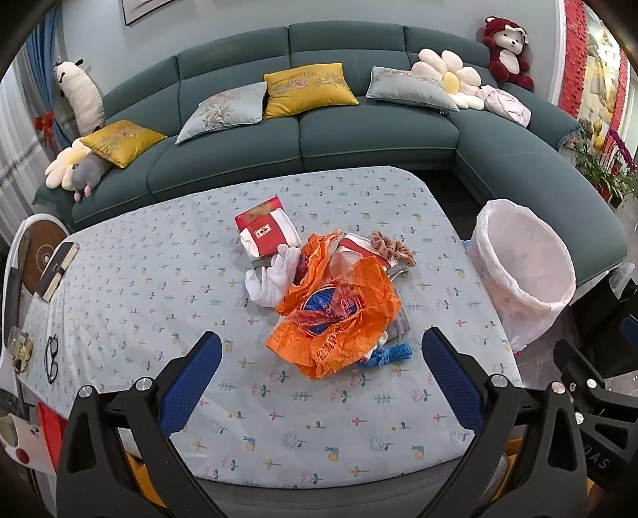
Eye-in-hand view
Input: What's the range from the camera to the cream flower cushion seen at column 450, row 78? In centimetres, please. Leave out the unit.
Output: 102.3
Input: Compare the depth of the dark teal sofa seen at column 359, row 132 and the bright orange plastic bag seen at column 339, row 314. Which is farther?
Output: dark teal sofa
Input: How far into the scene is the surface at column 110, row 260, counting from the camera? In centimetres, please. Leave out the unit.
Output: 43.5
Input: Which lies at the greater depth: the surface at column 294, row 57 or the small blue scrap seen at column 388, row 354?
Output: surface at column 294, row 57
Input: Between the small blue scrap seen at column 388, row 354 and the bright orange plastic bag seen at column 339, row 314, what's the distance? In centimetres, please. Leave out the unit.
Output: 8.0
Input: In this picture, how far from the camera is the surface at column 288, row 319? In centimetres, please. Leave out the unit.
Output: 25.3
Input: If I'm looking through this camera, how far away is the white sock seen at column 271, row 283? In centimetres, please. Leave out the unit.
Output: 33.1
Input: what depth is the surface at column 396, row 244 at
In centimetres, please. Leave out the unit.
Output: 37.1
